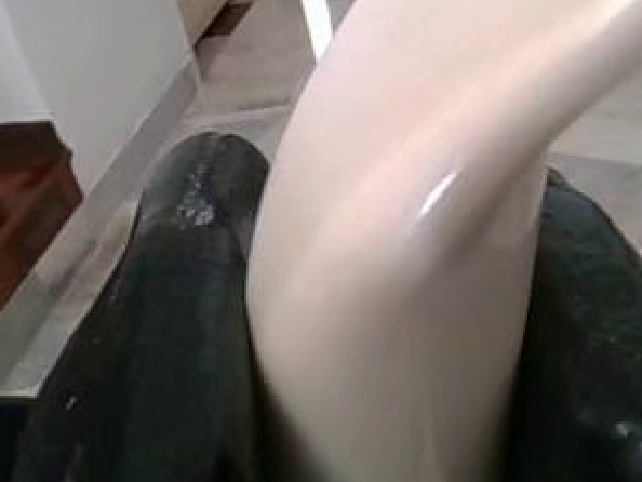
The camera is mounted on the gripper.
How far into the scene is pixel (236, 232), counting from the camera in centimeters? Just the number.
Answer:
7.0
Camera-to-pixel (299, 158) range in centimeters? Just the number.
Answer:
6.0
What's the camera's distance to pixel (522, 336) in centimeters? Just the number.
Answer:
6.6
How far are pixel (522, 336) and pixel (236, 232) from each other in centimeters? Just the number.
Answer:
2.3
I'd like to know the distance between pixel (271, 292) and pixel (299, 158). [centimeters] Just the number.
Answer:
0.9
